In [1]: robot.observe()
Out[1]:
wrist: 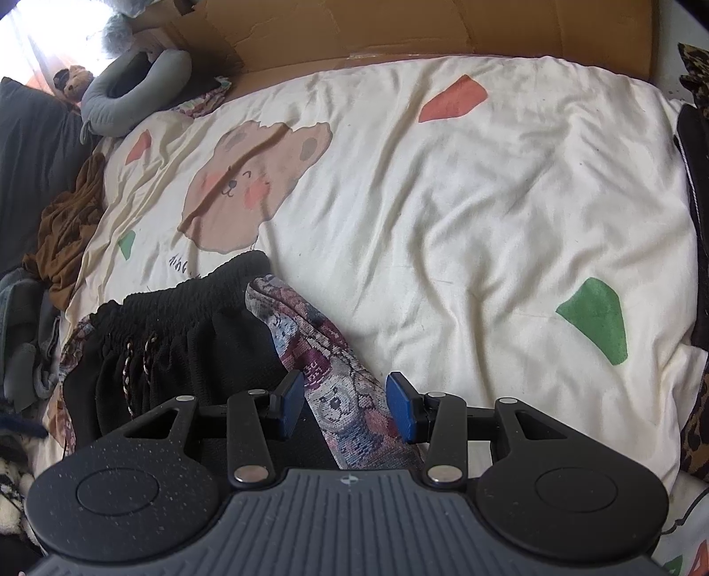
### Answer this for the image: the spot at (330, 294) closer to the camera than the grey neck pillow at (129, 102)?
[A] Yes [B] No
A

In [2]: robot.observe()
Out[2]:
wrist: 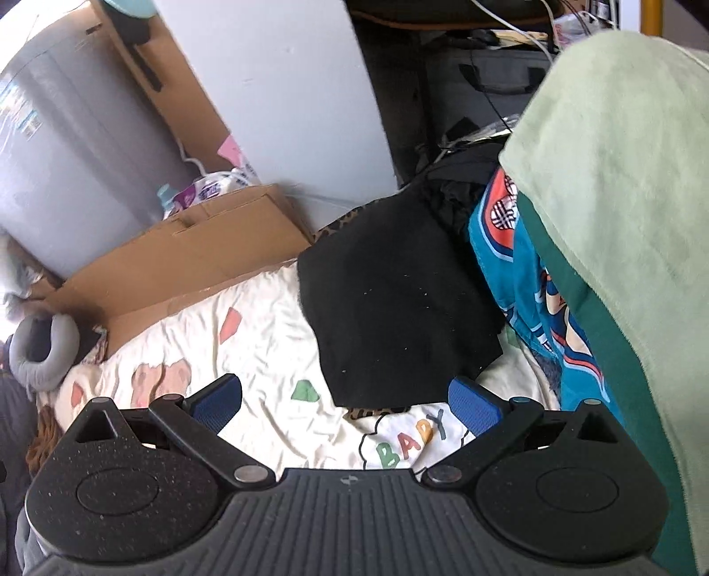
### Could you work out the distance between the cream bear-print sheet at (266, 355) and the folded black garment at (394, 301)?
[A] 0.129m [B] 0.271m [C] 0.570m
B

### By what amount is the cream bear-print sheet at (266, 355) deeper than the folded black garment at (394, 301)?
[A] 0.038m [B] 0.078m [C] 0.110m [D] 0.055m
C

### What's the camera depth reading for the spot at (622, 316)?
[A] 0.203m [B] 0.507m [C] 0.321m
A

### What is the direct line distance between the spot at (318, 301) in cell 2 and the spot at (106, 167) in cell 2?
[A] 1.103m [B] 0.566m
B

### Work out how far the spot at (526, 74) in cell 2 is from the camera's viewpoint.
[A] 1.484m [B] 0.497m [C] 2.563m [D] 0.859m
B

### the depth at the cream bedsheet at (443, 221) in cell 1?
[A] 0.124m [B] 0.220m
B

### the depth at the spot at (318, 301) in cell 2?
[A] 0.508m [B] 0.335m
A

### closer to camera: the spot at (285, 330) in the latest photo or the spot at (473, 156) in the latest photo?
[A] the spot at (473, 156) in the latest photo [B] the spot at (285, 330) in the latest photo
A

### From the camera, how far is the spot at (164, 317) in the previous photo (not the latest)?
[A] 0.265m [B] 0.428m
A

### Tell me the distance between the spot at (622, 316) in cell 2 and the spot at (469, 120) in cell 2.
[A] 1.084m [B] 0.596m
B

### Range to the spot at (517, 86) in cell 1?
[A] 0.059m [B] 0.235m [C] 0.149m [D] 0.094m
B

